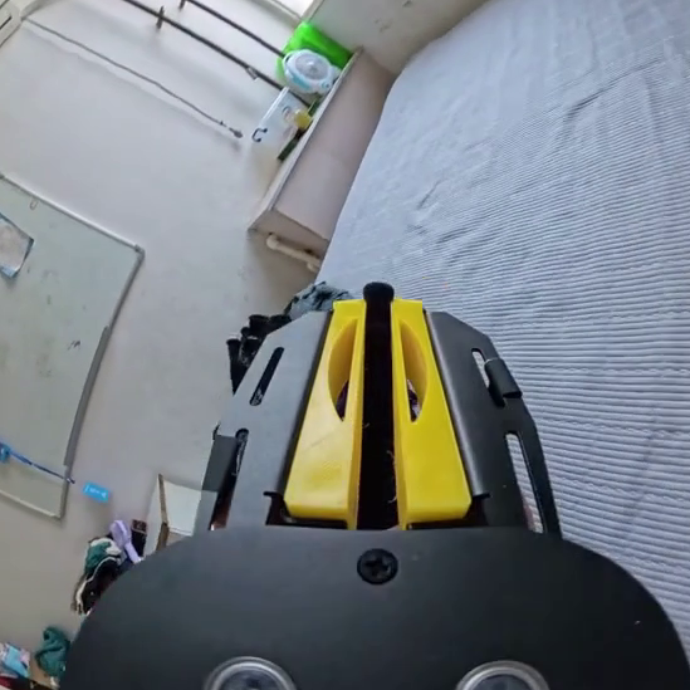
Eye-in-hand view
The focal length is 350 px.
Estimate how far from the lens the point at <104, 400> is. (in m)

1.44

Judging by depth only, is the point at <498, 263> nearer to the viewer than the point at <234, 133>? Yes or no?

Yes.

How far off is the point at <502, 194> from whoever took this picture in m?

0.64

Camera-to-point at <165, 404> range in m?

1.57

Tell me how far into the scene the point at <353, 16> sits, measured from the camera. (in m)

1.42

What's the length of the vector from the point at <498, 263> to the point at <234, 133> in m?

1.70

